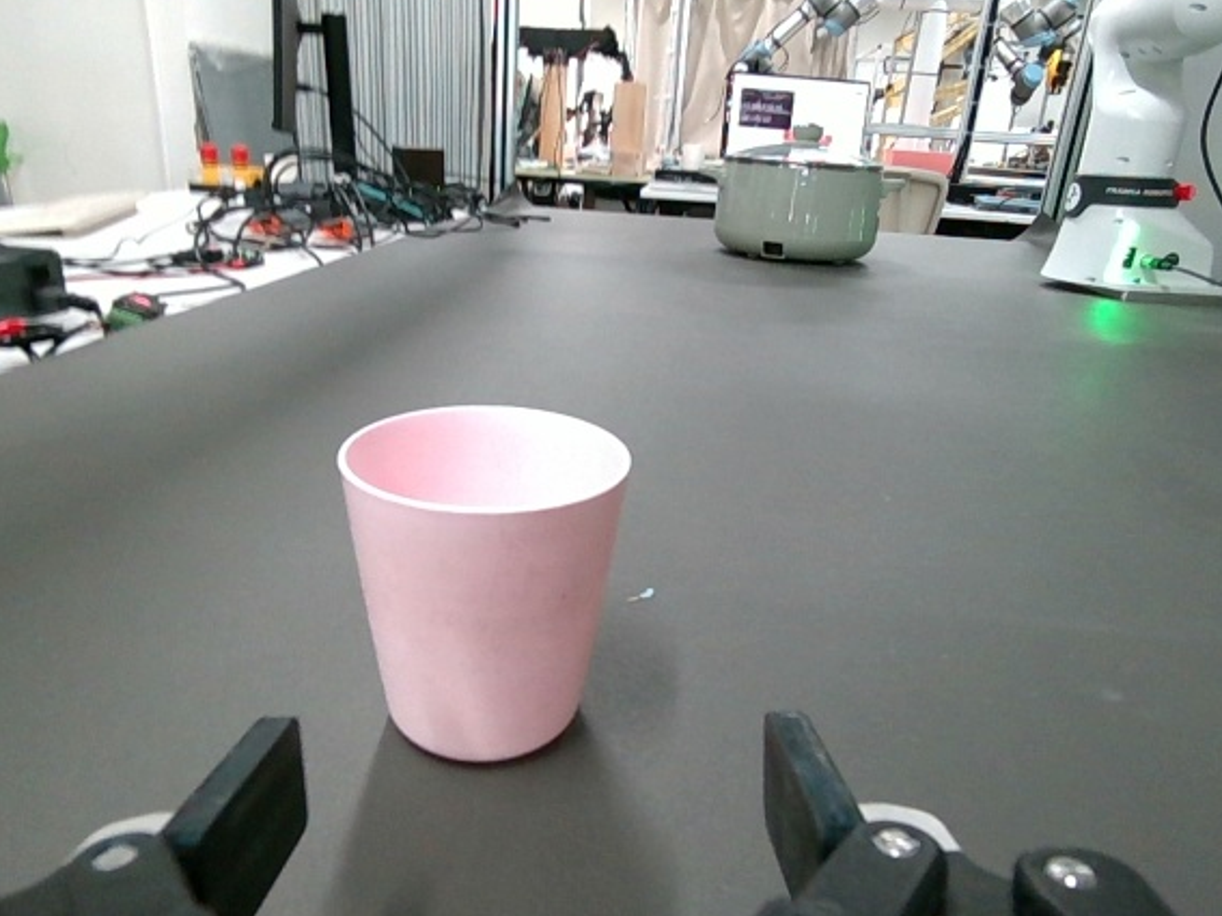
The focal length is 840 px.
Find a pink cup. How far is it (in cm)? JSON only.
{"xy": [505, 602], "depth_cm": 20.1}
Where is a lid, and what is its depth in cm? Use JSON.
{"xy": [787, 154], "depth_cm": 121.2}
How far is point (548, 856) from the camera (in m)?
0.20
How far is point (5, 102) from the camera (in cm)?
252.5
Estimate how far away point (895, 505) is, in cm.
41.0
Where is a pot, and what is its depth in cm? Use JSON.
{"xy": [796, 201], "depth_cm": 117.5}
